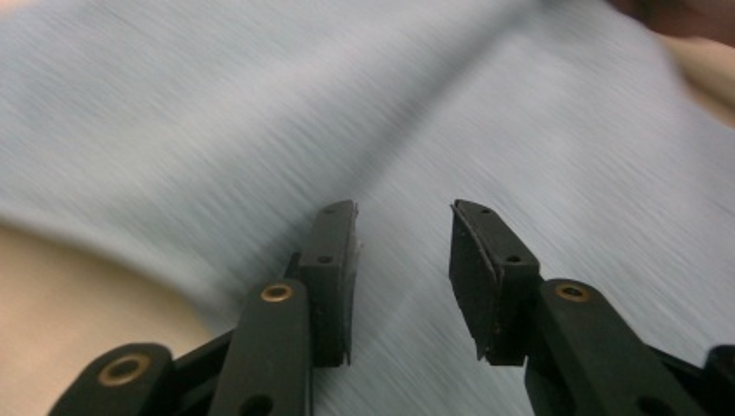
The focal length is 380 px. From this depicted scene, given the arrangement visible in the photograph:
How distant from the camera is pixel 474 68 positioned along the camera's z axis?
0.22 metres

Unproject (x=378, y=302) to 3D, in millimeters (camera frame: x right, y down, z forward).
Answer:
(4, 33, 131)

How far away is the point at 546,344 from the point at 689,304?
0.500ft

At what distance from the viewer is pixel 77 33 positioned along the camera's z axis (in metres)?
0.15

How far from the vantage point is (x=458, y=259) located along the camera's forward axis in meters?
0.10

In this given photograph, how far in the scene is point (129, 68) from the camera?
5.91 inches

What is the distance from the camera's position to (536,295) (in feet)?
0.24

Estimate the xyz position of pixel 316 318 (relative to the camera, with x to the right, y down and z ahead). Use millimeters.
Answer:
(-10, 22, 76)

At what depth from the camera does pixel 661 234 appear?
187 mm

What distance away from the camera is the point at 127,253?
0.311 feet

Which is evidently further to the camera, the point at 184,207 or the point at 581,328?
the point at 184,207

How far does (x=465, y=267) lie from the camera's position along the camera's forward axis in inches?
3.63

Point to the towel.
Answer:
(347, 111)

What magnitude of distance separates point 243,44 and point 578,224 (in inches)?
7.11

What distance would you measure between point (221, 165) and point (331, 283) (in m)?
0.08

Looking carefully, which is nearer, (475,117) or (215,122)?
(215,122)

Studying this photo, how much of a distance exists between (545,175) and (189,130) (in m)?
0.17

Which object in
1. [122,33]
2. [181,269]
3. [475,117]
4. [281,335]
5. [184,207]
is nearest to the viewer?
[281,335]
